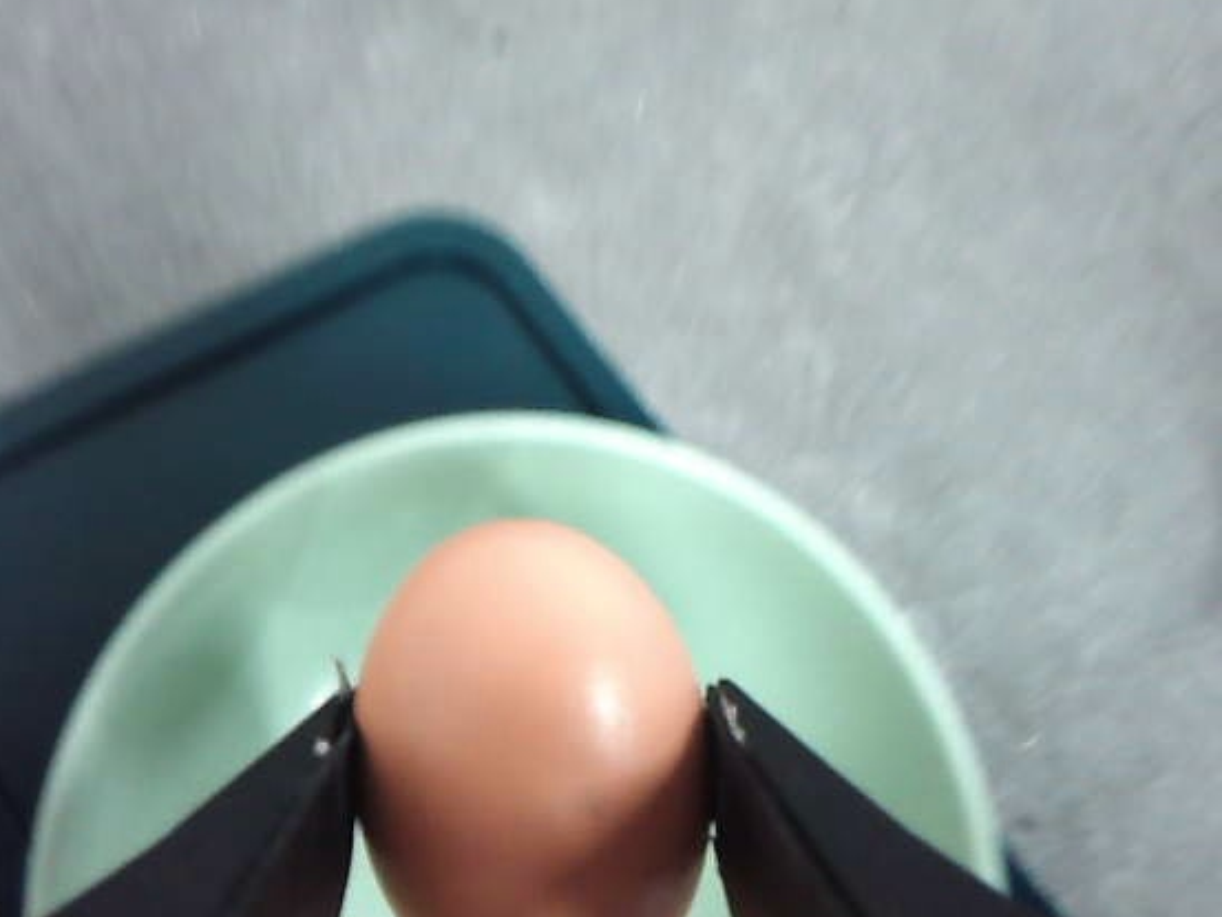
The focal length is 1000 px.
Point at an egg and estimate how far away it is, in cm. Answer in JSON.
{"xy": [531, 803], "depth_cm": 10.1}
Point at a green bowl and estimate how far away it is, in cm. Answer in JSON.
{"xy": [213, 666], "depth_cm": 16.3}
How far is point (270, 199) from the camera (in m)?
0.26
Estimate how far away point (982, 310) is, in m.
0.27
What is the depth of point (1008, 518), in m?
0.25
